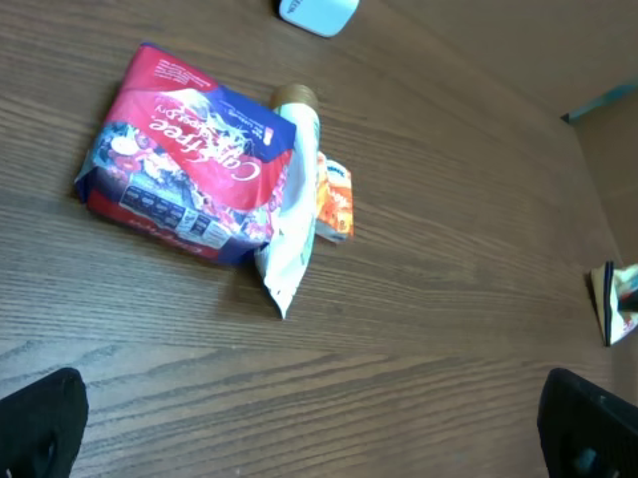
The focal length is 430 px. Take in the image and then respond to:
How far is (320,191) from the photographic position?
38.3 centimetres

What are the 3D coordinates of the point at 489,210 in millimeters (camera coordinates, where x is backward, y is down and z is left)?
(-628, -41, -245)

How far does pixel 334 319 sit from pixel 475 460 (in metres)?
0.211

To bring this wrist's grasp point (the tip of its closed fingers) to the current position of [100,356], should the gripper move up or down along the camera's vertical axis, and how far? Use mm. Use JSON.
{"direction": "down", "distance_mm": 41}

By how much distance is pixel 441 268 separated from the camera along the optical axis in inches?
19.87

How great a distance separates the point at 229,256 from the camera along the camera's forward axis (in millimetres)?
323

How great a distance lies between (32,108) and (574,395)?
0.356 meters

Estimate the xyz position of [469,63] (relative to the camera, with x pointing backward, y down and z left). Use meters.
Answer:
(-0.773, -0.313, -0.267)

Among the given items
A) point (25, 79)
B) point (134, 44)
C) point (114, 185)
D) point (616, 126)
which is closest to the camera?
point (114, 185)

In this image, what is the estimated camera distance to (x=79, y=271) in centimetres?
28.0

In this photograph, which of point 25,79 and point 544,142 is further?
point 544,142

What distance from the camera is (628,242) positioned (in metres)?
0.829

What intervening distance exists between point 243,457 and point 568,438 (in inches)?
10.48

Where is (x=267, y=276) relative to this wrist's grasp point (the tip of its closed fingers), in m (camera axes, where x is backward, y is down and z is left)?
(-0.223, -0.006, 0.034)

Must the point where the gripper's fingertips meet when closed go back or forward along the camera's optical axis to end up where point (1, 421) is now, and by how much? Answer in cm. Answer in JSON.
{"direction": "back", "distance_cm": 2.5}

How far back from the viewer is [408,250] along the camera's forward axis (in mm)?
481

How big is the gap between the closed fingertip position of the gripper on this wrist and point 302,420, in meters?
0.263

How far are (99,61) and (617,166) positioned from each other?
92.7 cm

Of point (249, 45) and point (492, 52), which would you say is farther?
point (492, 52)

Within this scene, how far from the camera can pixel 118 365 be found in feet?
0.899

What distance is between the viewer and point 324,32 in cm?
52.1

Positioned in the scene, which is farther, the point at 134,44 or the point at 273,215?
the point at 134,44

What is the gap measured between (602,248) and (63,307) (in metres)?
0.909

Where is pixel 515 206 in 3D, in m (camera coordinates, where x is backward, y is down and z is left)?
(-0.679, -0.051, -0.304)

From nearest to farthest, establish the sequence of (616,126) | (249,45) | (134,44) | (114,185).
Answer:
(114,185) < (134,44) < (249,45) < (616,126)

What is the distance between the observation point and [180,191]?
28.1 cm

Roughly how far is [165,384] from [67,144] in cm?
18.6
